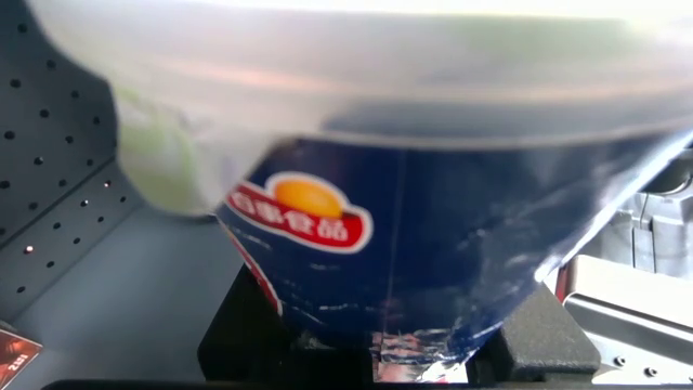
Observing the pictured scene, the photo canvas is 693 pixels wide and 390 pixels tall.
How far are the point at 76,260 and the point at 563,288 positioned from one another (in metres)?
0.48

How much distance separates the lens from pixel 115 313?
0.27 meters

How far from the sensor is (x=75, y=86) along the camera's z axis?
0.26 m

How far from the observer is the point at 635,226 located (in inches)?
16.49

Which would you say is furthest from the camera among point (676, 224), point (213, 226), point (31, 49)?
point (676, 224)

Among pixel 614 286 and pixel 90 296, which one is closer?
pixel 90 296

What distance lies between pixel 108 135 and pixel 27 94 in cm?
6.1

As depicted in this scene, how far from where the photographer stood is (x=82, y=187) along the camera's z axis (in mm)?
285

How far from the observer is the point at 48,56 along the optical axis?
0.773 ft

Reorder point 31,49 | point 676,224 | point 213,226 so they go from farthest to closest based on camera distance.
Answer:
point 676,224 > point 213,226 > point 31,49

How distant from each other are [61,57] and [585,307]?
0.51 meters

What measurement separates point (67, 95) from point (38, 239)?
0.371 ft

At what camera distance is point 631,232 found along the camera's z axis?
0.41 m

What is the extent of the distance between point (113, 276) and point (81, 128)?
121 mm

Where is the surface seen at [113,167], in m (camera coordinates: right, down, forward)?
(-0.199, -0.028, 0.302)

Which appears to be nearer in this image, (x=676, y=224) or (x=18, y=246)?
(x=18, y=246)

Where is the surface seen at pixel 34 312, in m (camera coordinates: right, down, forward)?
(-0.245, 0.088, 0.277)

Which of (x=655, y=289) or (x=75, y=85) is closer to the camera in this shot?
(x=75, y=85)

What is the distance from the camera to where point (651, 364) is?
349mm

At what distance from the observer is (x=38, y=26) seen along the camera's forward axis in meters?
0.23

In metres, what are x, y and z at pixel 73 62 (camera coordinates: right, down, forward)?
(-0.193, -0.097, 0.249)

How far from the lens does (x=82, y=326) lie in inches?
10.58

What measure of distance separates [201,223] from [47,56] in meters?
0.16
